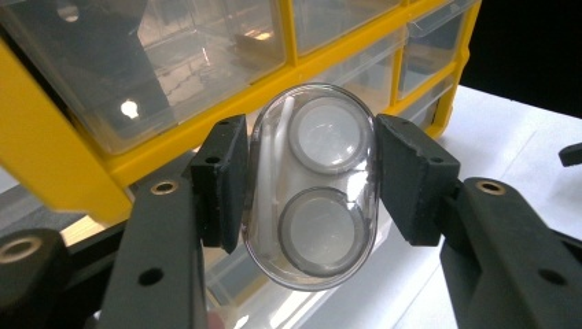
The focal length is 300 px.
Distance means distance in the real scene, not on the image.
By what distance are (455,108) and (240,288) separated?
1.393 feet

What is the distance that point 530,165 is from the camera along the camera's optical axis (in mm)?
379

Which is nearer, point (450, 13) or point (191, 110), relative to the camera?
point (191, 110)

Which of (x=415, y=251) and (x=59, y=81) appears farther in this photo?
(x=415, y=251)

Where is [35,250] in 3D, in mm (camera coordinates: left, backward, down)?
(51, -59, 17)

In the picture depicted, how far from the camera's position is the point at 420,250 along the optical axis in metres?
0.314

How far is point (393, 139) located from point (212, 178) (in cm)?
5.9

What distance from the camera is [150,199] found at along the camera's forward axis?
0.073 meters

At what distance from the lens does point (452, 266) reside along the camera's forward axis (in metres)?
0.079

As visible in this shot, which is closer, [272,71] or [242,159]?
[242,159]

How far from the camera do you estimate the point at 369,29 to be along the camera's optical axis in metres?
0.212

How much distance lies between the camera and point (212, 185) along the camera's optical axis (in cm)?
8.2

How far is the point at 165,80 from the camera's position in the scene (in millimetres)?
141

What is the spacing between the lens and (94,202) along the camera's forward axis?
0.130 m

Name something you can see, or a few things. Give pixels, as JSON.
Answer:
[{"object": "small clear plastic case", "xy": [312, 185]}]

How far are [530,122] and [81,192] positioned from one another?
1.783 ft

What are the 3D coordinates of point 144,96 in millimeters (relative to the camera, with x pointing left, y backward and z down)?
(68, -138, -32)

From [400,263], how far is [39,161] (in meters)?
0.303
